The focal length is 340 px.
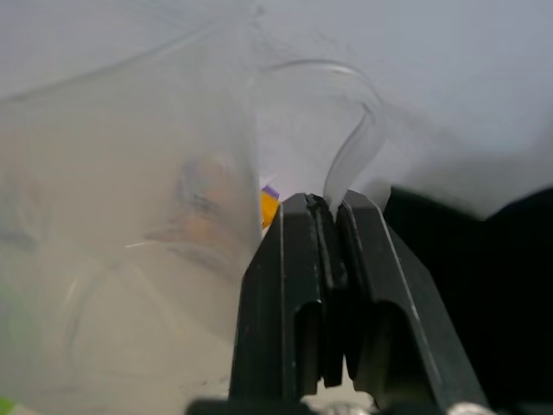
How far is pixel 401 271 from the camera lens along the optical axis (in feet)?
0.203

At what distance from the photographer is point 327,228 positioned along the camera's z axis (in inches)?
2.84

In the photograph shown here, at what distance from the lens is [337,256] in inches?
2.61

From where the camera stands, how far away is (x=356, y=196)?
0.078 metres

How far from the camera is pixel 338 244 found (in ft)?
0.227

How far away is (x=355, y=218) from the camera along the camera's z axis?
0.070 meters

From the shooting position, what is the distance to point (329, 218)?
7.6cm

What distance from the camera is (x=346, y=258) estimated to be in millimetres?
65

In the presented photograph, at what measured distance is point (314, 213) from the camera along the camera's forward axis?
0.076m
